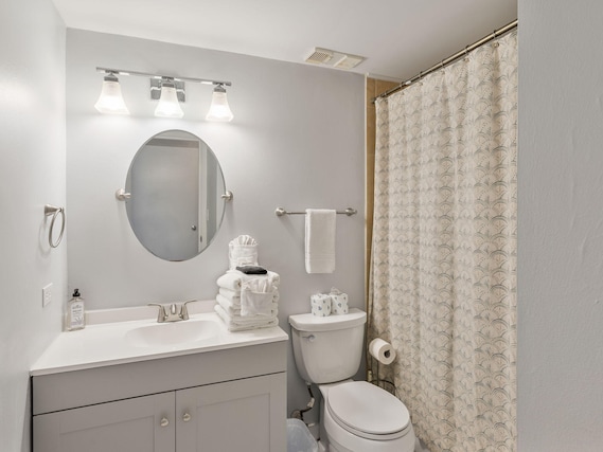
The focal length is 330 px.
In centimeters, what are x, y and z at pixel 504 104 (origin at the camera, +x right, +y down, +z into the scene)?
(83, -50, 139)

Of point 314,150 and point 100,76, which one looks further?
point 314,150

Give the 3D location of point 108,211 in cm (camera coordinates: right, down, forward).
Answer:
(-101, -8, 168)

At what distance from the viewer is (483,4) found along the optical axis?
1.51 m

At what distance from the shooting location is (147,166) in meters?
1.75

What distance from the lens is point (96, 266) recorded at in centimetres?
166

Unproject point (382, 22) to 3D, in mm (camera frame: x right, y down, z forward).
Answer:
(391, -995, 1635)

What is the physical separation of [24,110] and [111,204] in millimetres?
646

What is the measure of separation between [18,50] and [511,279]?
1.98 metres

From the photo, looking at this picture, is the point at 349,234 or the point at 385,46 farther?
the point at 349,234

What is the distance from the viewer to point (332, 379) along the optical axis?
1965mm

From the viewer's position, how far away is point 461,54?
1597 millimetres

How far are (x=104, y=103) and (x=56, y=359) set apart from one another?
3.80 ft

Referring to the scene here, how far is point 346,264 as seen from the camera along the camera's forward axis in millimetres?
2215

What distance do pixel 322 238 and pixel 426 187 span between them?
649 mm

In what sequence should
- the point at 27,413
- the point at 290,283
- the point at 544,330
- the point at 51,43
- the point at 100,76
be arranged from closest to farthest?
the point at 544,330 → the point at 27,413 → the point at 51,43 → the point at 100,76 → the point at 290,283

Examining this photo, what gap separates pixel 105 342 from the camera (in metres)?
1.43

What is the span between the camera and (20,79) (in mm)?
1077

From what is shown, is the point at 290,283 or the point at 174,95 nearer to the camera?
the point at 174,95

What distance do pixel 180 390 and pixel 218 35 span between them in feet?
5.63

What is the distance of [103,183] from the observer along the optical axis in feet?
5.47

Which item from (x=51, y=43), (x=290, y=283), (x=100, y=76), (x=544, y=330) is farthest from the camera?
(x=290, y=283)

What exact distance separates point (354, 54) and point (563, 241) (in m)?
1.78
